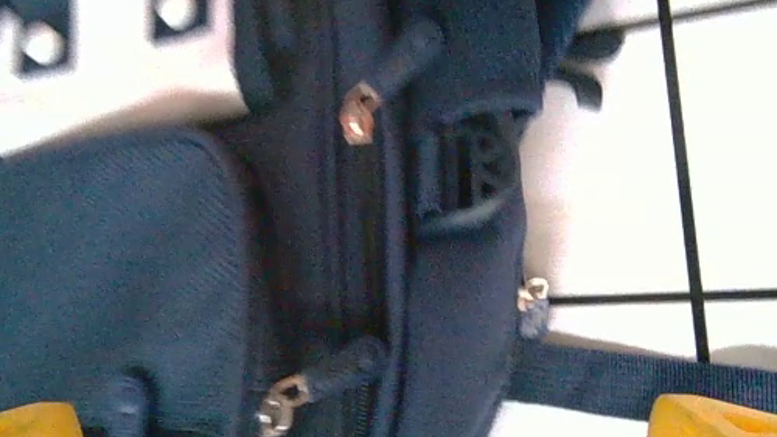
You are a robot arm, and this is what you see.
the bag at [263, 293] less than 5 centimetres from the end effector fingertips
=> no
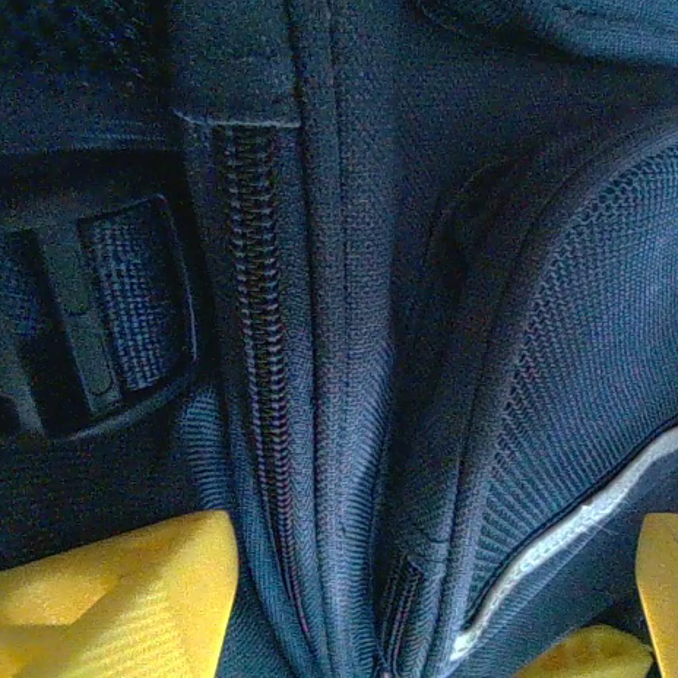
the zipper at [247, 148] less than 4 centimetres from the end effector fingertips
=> no
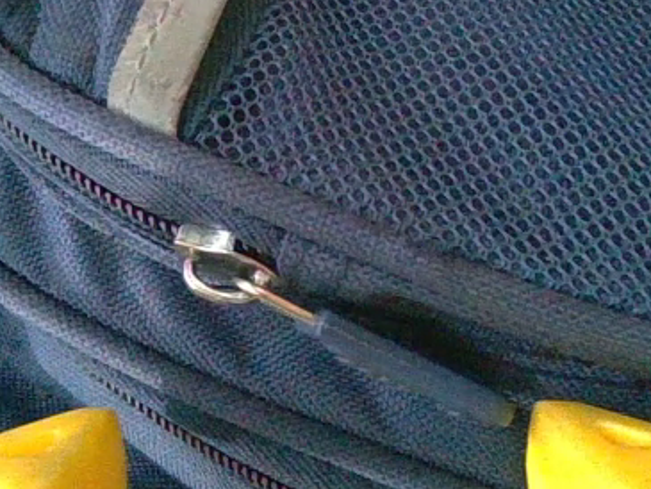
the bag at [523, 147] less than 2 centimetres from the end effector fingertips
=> no
